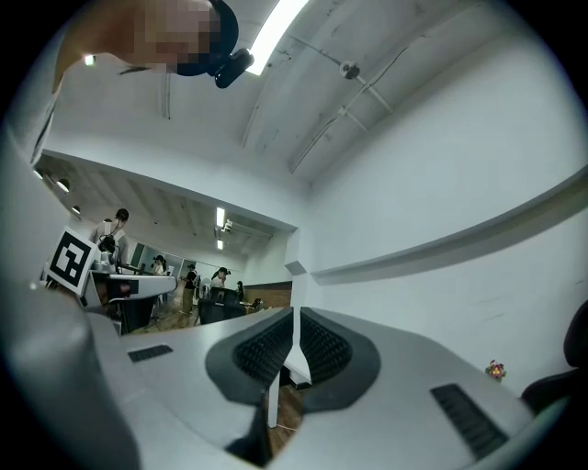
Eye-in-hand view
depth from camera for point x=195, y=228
5528 mm

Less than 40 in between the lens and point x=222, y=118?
No

